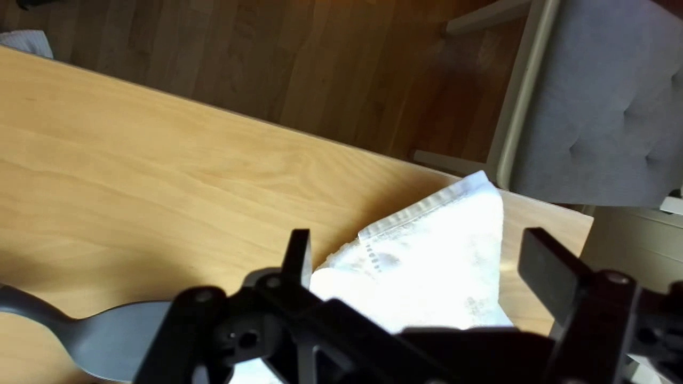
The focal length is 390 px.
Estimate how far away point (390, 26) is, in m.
1.103
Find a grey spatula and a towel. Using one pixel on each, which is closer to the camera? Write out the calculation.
Grey spatula: at (105, 339), depth ≈ 33.6 cm
Towel: at (413, 273), depth ≈ 38.1 cm
Depths: 33.6 < 38.1
Closer to the camera: grey spatula
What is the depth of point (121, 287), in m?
0.363
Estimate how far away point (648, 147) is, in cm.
77.9
